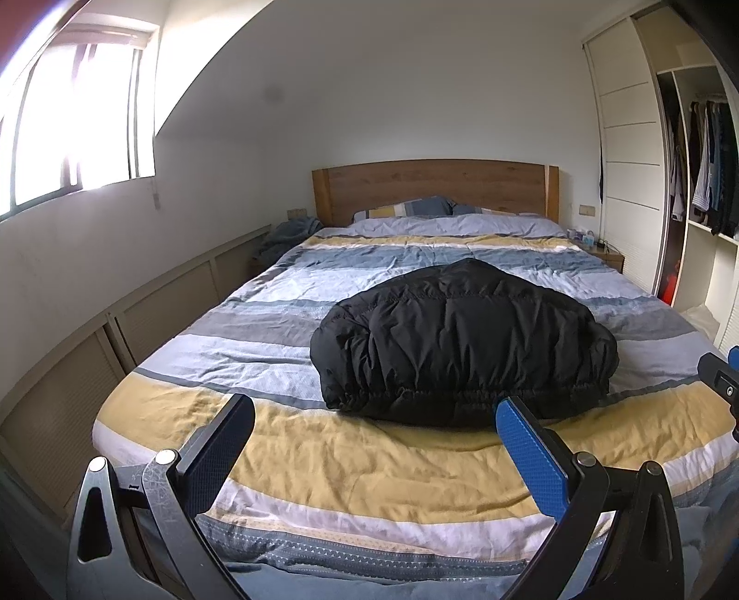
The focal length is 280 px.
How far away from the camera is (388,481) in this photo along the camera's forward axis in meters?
0.336

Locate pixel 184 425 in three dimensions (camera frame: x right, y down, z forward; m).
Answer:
(-0.346, 0.202, 0.406)

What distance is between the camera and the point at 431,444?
0.383 m

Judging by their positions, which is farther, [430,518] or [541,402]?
[541,402]

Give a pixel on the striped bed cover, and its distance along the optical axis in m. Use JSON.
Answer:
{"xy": [370, 466], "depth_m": 0.358}

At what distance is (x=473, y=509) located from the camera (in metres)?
0.278

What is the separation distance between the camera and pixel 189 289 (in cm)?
133.8

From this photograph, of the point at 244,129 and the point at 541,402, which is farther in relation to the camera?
the point at 244,129

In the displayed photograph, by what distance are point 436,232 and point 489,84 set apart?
1289mm

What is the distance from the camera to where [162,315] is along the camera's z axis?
1.145 metres

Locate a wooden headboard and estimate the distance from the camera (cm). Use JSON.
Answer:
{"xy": [434, 189], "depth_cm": 183.6}

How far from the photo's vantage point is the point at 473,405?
0.367 metres

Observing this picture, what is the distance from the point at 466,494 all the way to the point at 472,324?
0.242 m

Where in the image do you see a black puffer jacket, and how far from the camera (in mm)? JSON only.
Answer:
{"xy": [462, 342], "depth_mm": 392}

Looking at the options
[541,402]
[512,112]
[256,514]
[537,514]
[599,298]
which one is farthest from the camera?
[512,112]

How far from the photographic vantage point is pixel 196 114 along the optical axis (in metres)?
1.102

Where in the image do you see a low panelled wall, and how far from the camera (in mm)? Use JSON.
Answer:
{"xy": [139, 319], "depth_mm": 988}

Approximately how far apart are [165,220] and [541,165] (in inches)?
94.92

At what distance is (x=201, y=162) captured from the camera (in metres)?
1.268

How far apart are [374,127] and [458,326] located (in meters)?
1.899

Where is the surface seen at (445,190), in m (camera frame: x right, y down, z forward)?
(0.505, -0.871, 1.828)
